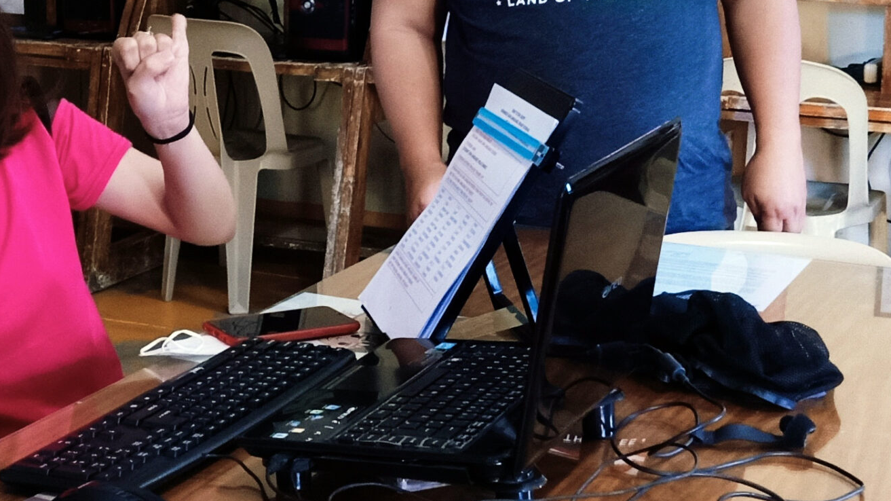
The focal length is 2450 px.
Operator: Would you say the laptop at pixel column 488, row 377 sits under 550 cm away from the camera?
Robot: Yep
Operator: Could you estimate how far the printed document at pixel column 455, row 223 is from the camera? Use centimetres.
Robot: 238.8 cm
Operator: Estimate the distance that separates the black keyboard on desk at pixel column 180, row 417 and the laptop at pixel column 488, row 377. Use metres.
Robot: 0.290 m
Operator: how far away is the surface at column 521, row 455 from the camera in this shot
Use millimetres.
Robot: 2081 mm
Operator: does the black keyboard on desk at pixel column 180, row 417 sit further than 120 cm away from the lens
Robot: Yep
